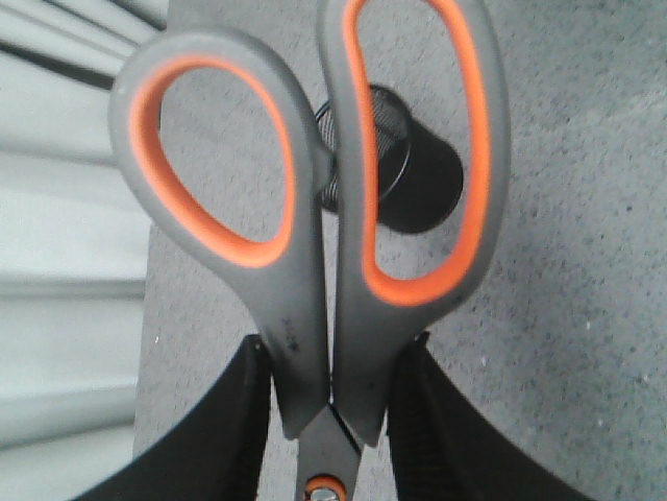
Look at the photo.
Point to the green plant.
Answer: Not visible
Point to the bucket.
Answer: x=417, y=183
